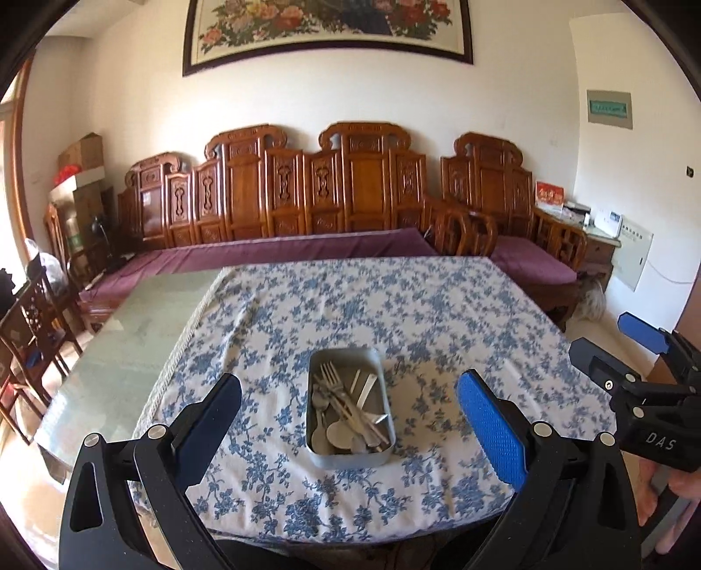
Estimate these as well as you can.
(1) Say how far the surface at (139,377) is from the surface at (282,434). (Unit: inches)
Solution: ~14.9 inches
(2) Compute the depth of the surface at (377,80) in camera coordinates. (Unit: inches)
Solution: Its depth is about 46.4 inches.
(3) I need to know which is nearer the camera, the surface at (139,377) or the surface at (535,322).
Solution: It looks like the surface at (139,377) is nearer.
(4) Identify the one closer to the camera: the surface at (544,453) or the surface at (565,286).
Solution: The surface at (544,453).
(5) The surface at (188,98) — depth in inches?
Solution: Depth: 43.6 inches.
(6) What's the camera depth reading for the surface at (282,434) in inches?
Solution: I'd estimate 15.0 inches.
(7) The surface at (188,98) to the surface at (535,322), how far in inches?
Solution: Roughly 81.7 inches in a straight line.
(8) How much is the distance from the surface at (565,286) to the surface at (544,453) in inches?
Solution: Roughly 57.7 inches in a straight line.
